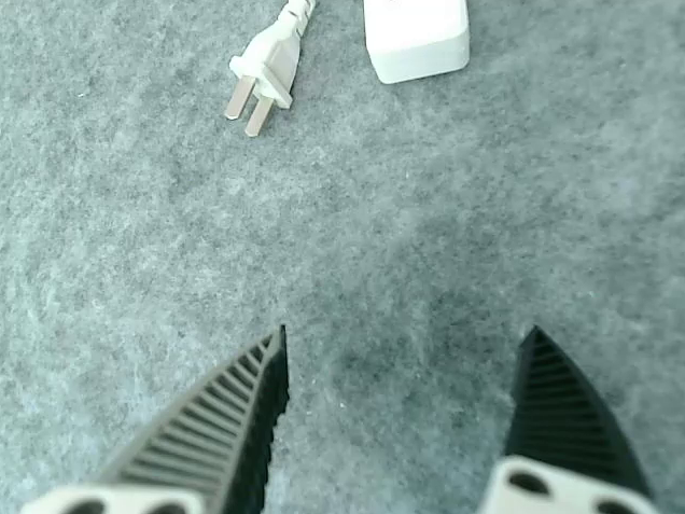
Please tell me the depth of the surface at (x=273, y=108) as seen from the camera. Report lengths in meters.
~0.167 meters.
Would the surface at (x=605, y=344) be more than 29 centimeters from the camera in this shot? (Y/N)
N.
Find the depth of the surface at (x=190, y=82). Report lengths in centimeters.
~18.1 centimeters.
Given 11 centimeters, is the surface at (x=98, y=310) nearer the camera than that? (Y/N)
N.
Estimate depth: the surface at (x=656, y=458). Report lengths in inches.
~4.9 inches.
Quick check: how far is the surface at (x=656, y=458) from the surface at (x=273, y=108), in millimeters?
~151 millimeters.
